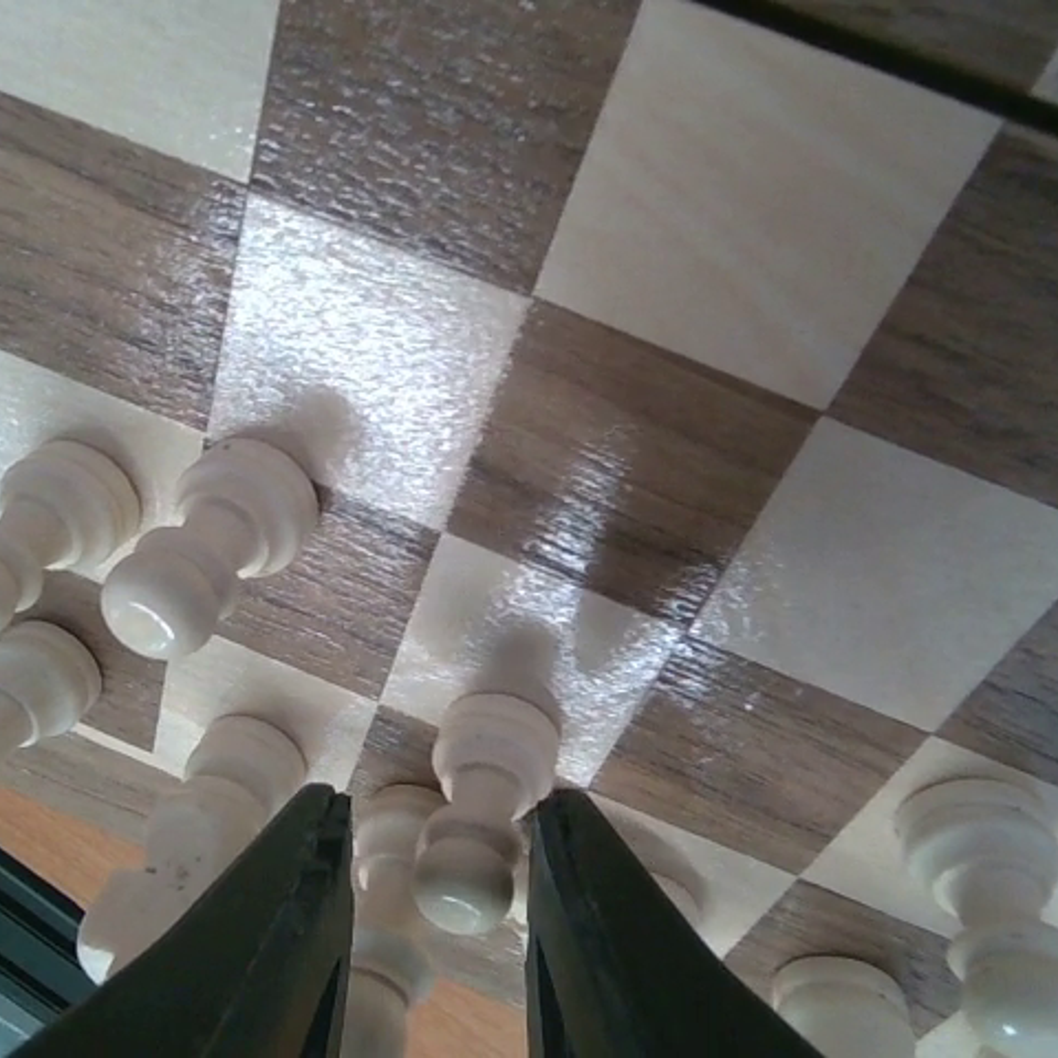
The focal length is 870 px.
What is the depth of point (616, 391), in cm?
8.8
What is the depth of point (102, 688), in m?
0.13
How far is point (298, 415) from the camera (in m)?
0.10
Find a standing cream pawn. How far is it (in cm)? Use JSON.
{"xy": [472, 805], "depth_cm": 10.1}
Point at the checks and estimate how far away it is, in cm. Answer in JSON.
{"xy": [792, 243], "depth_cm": 7.7}
